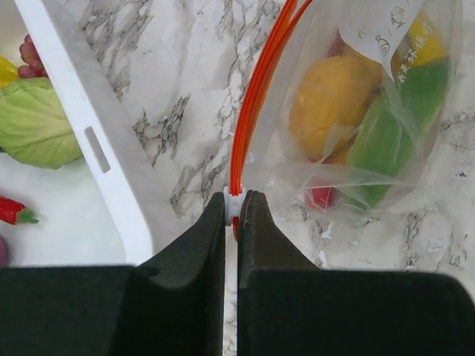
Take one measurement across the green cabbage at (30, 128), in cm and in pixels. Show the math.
Physical size ≈ 9.0 cm
Opposite edges: (10, 85), (49, 168)
Size in pixels = √((49 - 10)² + (168 - 85)²) = 92 px
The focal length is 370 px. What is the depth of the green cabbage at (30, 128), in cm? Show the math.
Depth = focal length × physical size / size in pixels = 370 × 9.0 / 92 = 36.2 cm
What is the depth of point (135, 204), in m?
0.240
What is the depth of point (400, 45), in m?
0.213
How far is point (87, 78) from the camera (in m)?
0.353
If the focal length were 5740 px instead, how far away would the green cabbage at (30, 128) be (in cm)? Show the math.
Depth = focal length × physical size / size in pixels = 5740 × 9.0 / 92 = 561.5 cm
